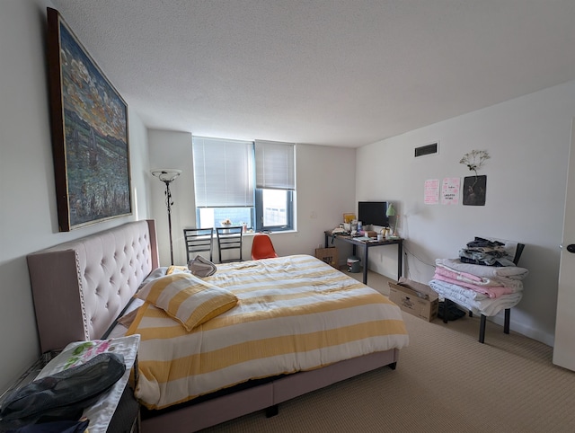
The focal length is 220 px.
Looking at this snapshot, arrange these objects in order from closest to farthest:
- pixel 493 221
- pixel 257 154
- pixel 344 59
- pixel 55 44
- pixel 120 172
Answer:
1. pixel 55 44
2. pixel 344 59
3. pixel 120 172
4. pixel 493 221
5. pixel 257 154

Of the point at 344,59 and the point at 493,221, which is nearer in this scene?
the point at 344,59

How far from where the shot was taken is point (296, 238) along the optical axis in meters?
4.28

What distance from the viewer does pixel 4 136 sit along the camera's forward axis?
852 millimetres

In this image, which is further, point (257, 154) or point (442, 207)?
point (257, 154)

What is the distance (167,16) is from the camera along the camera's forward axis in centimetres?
125

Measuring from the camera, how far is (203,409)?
50.5 inches

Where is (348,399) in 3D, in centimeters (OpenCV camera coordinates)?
(44, 134, 162)

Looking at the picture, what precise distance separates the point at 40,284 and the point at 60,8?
145cm

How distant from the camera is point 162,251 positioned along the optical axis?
3.48m

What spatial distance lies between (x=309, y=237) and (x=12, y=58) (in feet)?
13.0

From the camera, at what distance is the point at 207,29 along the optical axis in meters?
1.35

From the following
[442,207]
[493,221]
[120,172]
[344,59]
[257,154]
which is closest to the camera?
[344,59]

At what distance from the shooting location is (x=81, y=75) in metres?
1.32

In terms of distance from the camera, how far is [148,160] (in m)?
3.24

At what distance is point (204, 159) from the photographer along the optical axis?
3684 mm

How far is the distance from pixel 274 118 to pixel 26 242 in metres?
2.50

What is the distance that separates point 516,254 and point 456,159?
126 cm

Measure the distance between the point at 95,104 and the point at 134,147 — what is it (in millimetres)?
1164

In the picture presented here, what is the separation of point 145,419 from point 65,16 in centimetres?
228

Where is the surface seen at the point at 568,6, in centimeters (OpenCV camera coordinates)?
(152, -114, 120)

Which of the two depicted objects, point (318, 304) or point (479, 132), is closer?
point (318, 304)

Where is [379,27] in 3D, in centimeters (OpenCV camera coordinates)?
(56, -115, 134)
